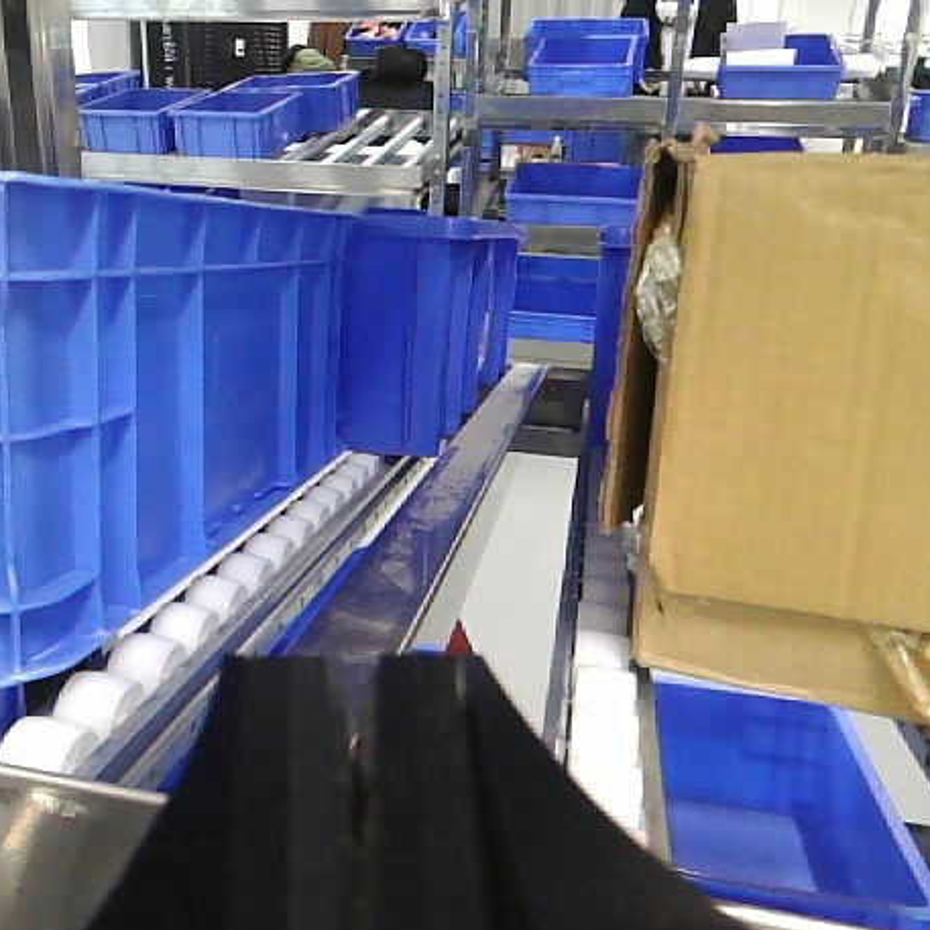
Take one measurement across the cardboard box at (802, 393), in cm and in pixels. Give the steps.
True span ~ 21.5 cm
Edges: (802, 153), (802, 696)
Span in the image = 696 - 153 = 543 px
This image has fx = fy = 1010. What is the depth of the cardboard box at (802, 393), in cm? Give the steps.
Distance from the camera = focal length * true span / span in the image = 1010 * 21.5 / 543 = 40.0 cm
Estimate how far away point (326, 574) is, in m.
0.645
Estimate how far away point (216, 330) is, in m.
0.512
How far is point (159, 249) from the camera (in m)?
0.433
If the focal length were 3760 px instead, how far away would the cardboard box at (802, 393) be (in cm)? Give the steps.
Distance from the camera = focal length * true span / span in the image = 3760 * 21.5 / 543 = 148.9 cm
